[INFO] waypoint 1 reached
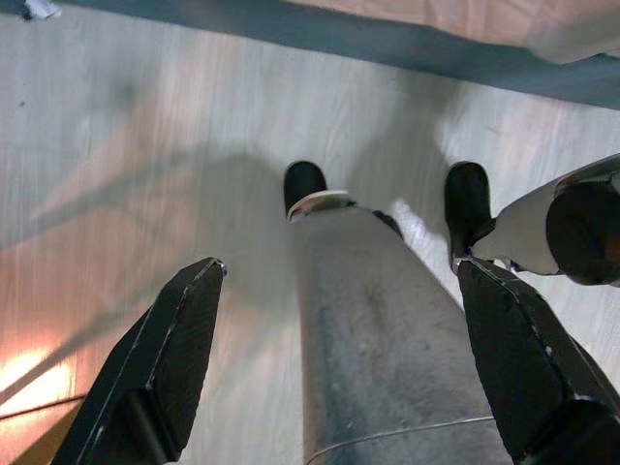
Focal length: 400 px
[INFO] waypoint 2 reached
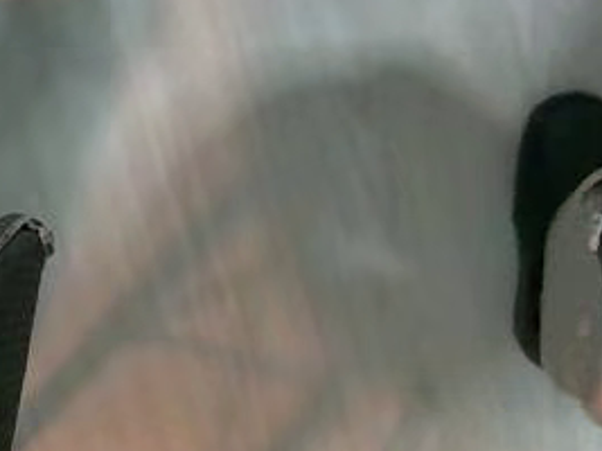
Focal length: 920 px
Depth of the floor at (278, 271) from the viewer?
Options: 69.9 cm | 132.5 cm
69.9 cm
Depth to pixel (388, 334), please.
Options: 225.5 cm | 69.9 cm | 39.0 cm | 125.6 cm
69.9 cm
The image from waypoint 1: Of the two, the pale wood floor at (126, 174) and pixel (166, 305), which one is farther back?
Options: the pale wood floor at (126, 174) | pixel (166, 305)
the pale wood floor at (126, 174)
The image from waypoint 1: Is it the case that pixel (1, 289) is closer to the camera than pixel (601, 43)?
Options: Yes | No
No
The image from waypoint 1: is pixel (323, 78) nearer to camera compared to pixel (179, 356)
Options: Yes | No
No
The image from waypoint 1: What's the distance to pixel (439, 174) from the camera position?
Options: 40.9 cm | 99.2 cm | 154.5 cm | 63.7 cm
63.7 cm
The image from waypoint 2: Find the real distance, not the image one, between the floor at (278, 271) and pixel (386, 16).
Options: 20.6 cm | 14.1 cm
20.6 cm
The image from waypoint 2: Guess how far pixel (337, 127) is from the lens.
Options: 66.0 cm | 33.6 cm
66.0 cm
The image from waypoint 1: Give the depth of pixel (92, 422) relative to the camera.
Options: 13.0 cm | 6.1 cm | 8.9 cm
6.1 cm
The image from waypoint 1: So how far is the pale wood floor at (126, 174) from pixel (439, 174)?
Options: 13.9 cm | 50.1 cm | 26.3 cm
50.1 cm
